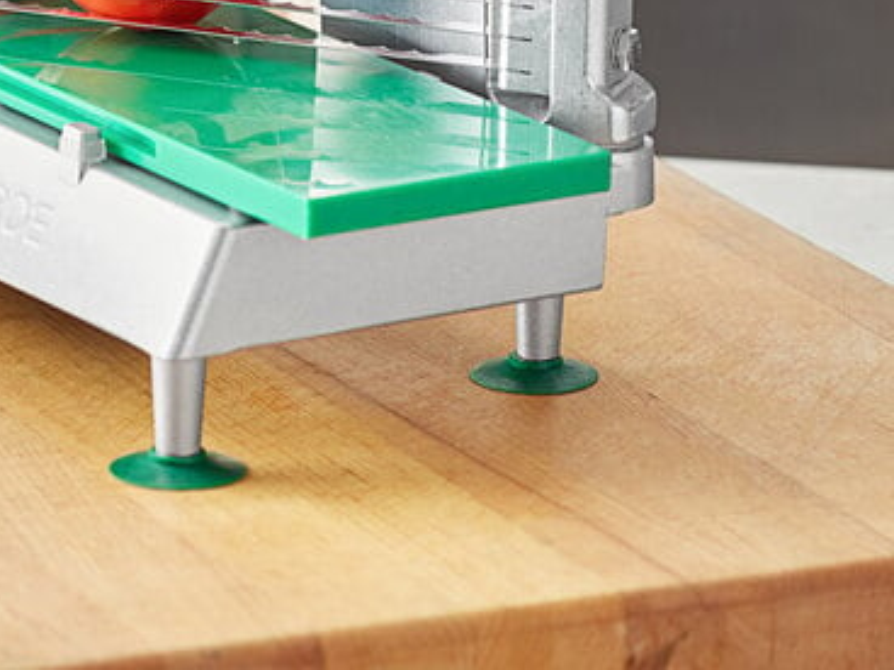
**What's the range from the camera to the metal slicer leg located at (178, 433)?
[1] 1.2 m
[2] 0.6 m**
[1] 1.2 m

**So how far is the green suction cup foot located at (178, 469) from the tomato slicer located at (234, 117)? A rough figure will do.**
0.1 m.

